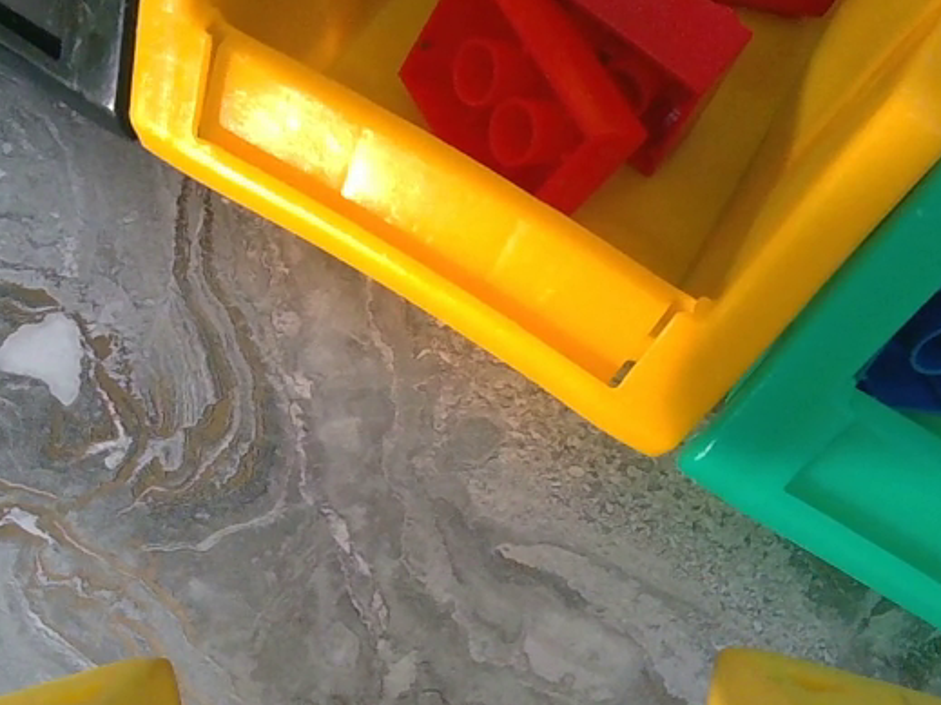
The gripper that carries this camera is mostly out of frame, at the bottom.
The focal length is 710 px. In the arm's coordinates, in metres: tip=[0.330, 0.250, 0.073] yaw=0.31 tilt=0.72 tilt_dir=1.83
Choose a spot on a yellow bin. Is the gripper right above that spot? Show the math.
Yellow bin: pixel (635, 303)
Where the gripper would land: (435, 665)
Offset right in the image ≈ 0.033 m
Offset up in the image ≈ 0.059 m
Image right, in the arm's axes = (cos(yaw), sin(yaw)) = (cos(0.31), sin(0.31)) = (0.952, 0.305)
Image up, in the arm's axes = (-sin(yaw), cos(yaw)) = (-0.305, 0.952)
Move = offset right * image right + offset up * image up = 0.033 * (0.952, 0.305) + 0.059 * (-0.305, 0.952) = (0.013, 0.066) m
Target = tip + move = (0.330, 0.250) + (0.013, 0.066) = (0.343, 0.316) m
Distance to move = sqrt(0.013^2 + 0.066^2) = 0.067 m
Lined up (within 0.02 m)? 0.067 >= 0.02, so no
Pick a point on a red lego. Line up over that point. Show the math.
Red lego: pixel (504, 80)
Where the gripper would land: (435, 665)
Offset right in the image ≈ 0.015 m
Offset up in the image ≈ 0.114 m
Image right, in the arm's axes = (cos(yaw), sin(yaw)) = (cos(0.31), sin(0.31)) = (0.952, 0.305)
Image up, in the arm's axes = (-sin(yaw), cos(yaw)) = (-0.305, 0.952)
Move = offset right * image right + offset up * image up = 0.015 * (0.952, 0.305) + 0.114 * (-0.305, 0.952) = (-0.020, 0.113) m
Target = tip + move = (0.330, 0.250) + (-0.020, 0.113) = (0.310, 0.363) m
Distance to move = sqrt((-0.020)^2 + 0.113^2) = 0.115 m
Lined up already (within 0.02 m)? 0.115 >= 0.02, so no
